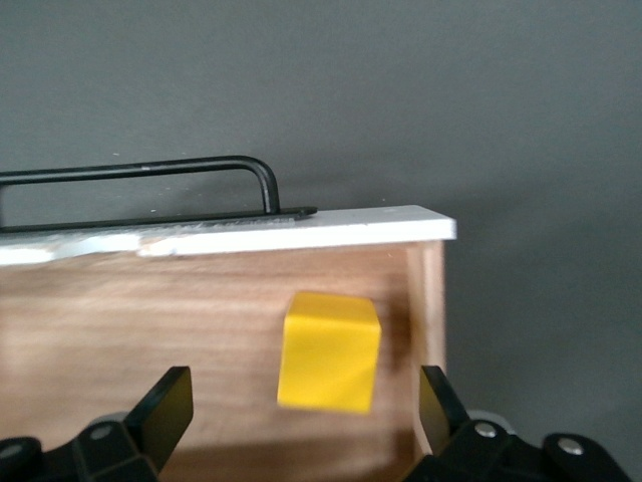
- closest to lens, point column 116, row 394 or the yellow block at column 330, row 352: yellow block at column 330, row 352
- point column 476, row 353 depth (from camera) (mm): 379
- point column 538, row 335 camera depth (mm): 375
- camera range gap point column 447, row 122 over point column 297, row 380 (mm): 139
- distance from camera to point column 499, row 135 (mm): 339
- depth to point column 105, row 163 (mm): 345
- the yellow block at column 330, row 352 to point column 447, row 122 dist (mm): 238
- estimated 3D distance, point column 116, row 394 to point column 297, row 380 (mm): 140
